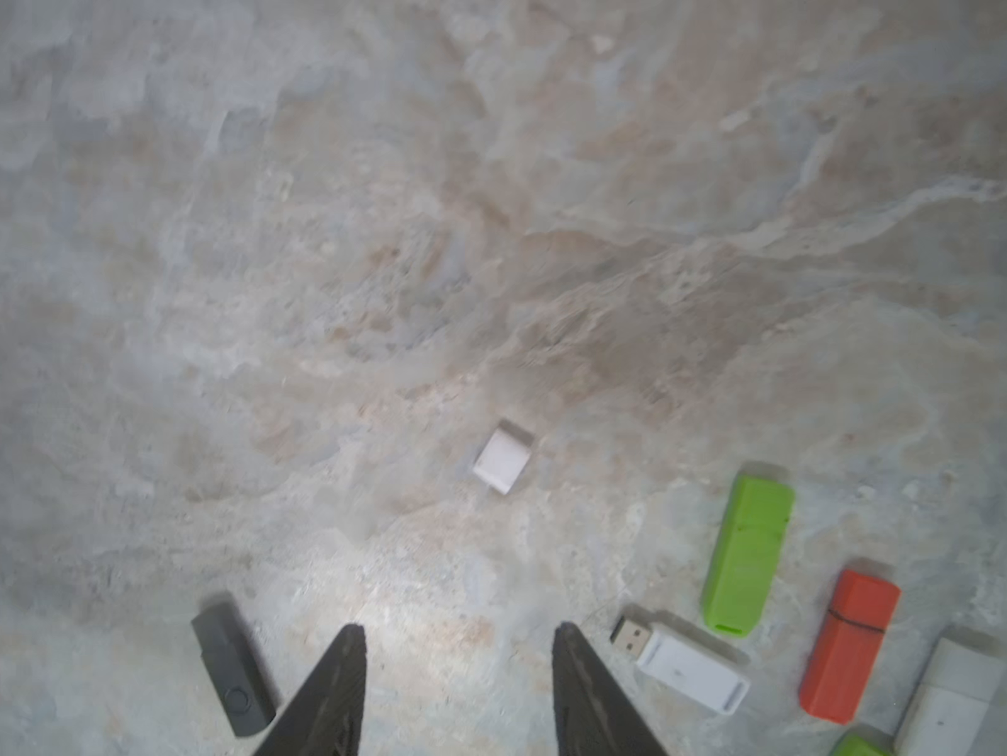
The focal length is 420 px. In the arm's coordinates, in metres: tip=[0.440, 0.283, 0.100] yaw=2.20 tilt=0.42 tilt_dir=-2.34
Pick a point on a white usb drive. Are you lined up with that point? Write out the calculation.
White usb drive: at (683, 666)
Spot straight below the gripper: (475, 520)
Error right in the image ≈ 0.086 m
Error up in the image ≈ -0.054 m
Image right, in the arm's axes = (cos(yaw), sin(yaw)) = (cos(2.20), sin(2.20)) = (-0.589, 0.808)
Image up, in the arm's axes = (-sin(yaw), cos(yaw)) = (-0.808, -0.589)
Move = error right * image right + error up * image up = 0.086 * (-0.589, 0.808) + (-0.054) * (-0.808, -0.589) = (-0.007, 0.101) m
Target = tip + move = (0.440, 0.283) + (-0.007, 0.101) = (0.433, 0.384) m
Length of the move = sqrt((-0.007)^2 + 0.101^2) = 0.101 m
Lined up (within 0.02 m)? 0.101 >= 0.02, so no
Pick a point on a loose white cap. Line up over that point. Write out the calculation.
Loose white cap: at (503, 462)
Spot straight below the gripper: (475, 520)
Error right in the image ≈ 0.011 m
Error up in the image ≈ 0.023 m
Image right, in the arm's axes = (cos(yaw), sin(yaw)) = (cos(2.20), sin(2.20)) = (-0.589, 0.808)
Image up, in the arm's axes = (-sin(yaw), cos(yaw)) = (-0.808, -0.589)
Move = error right * image right + error up * image up = 0.011 * (-0.589, 0.808) + 0.023 * (-0.808, -0.589) = (-0.025, -0.005) m
Target = tip + move = (0.440, 0.283) + (-0.025, -0.005) = (0.415, 0.278) m
Length of the move = sqrt((-0.025)^2 + (-0.005)^2) = 0.025 m
Lined up before the move (within 0.02 m)? 0.025 >= 0.02, so no
